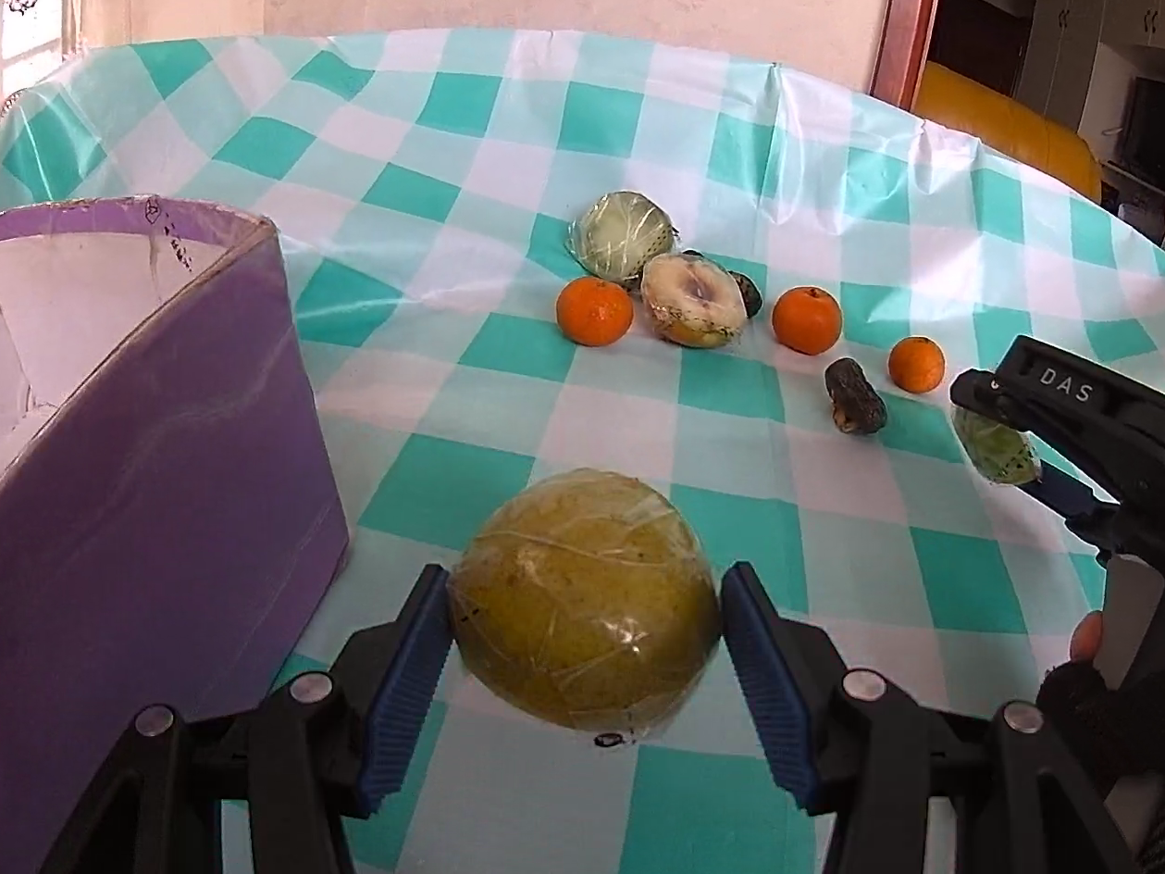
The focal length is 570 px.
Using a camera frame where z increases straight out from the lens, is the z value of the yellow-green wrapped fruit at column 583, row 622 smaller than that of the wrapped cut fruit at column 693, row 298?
yes

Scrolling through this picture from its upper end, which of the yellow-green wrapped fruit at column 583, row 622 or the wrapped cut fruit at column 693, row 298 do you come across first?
the wrapped cut fruit

